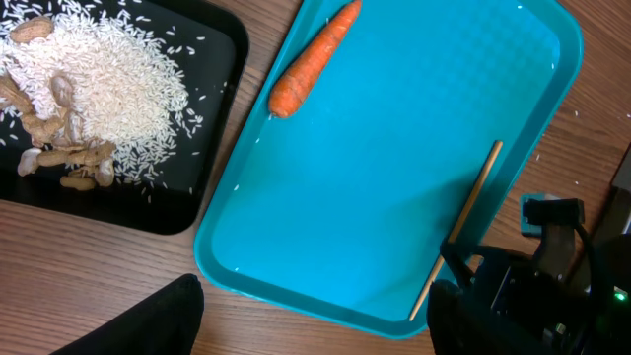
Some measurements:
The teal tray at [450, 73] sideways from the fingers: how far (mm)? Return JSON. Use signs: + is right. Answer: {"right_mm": 140}
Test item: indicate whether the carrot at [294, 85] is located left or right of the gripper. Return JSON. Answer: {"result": "left"}
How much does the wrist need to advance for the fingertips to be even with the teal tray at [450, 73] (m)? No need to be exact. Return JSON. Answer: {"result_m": 0.28}
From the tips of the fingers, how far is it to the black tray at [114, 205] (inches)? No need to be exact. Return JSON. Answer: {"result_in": 10}
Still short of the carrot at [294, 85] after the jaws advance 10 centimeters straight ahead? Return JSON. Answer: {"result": true}
